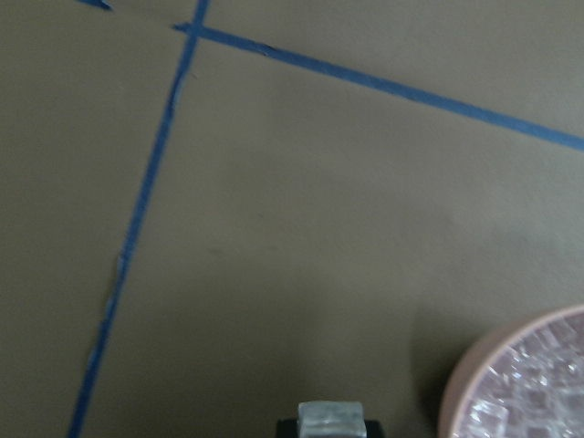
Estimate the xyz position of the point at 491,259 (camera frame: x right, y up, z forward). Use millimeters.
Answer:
(163, -35, 347)

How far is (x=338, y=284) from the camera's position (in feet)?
1.149

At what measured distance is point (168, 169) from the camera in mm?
355

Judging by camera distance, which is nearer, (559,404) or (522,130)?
(559,404)

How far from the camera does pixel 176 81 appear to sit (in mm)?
357

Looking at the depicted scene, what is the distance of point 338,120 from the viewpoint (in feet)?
1.157

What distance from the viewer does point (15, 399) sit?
1.168ft

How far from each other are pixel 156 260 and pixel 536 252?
0.314 m

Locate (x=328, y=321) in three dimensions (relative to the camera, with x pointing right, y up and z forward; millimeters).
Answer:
(30, -86, 350)

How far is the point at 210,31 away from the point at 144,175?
0.134m

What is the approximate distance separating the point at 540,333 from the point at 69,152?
1.284 feet

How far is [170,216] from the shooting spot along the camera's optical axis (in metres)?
0.355

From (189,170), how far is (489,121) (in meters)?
0.253

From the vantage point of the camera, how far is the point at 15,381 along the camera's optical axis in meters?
0.356

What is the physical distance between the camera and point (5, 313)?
1.171ft

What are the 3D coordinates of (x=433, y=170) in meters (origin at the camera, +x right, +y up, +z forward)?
(0.117, 0.039, 0.350)

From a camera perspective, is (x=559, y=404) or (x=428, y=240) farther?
(x=428, y=240)

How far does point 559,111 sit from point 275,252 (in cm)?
26.3

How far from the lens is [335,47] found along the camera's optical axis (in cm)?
35.4

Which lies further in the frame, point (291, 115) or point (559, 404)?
point (291, 115)

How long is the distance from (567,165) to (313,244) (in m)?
0.219
